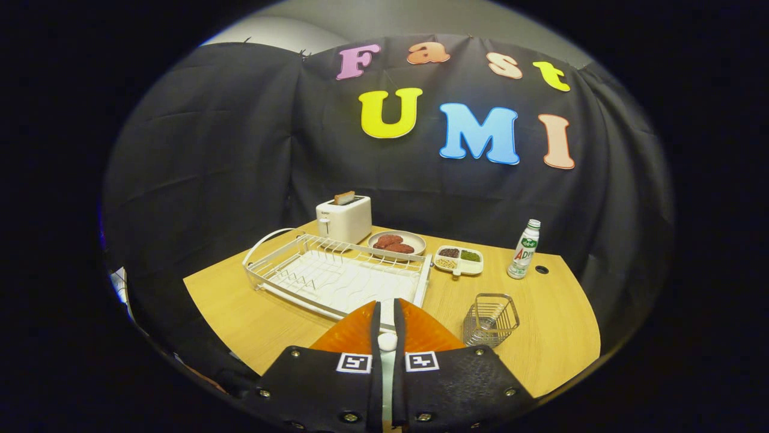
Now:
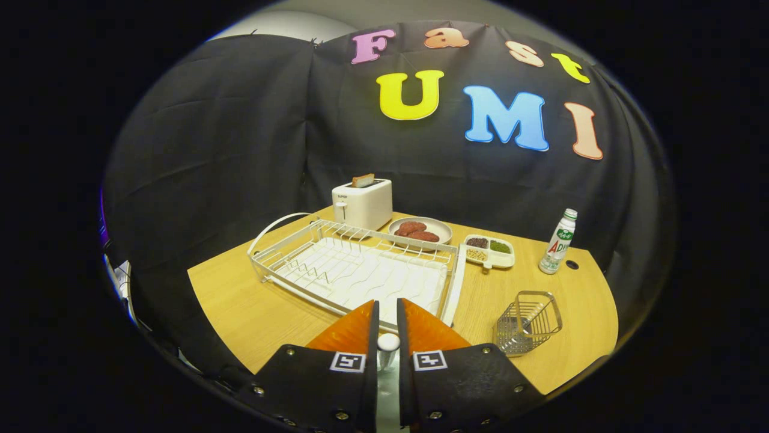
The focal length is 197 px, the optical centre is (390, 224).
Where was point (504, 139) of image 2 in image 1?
[476, 155]
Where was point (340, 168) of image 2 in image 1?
[323, 183]
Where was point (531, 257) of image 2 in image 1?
[500, 264]
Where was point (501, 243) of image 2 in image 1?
[471, 252]
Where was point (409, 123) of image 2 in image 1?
[388, 141]
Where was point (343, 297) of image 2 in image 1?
[328, 302]
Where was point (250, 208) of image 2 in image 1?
[238, 221]
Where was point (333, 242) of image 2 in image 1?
[318, 254]
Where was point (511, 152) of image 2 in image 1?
[483, 167]
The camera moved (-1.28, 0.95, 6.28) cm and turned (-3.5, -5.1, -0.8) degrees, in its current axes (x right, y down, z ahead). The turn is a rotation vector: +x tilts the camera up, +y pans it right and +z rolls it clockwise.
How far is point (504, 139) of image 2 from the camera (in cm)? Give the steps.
Same point in image 1: (476, 155)
Lens distortion: too large to triangulate
Estimated depth ≈ 59.0 cm
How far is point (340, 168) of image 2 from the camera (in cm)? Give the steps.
Same point in image 1: (323, 183)
Lens distortion: too large to triangulate
Estimated depth ≈ 90.0 cm
